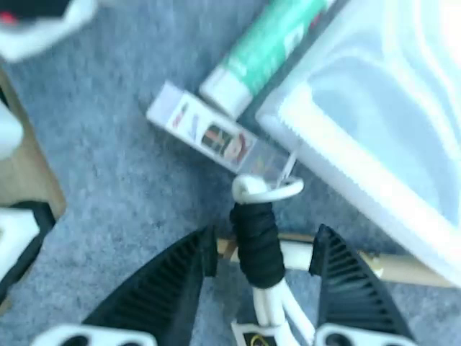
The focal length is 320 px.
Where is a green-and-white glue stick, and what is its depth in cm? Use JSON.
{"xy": [266, 50], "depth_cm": 13.6}
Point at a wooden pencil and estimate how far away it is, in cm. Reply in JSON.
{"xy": [403, 270], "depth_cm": 14.1}
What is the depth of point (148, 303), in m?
0.087
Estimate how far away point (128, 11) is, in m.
0.139
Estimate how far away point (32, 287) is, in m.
0.140
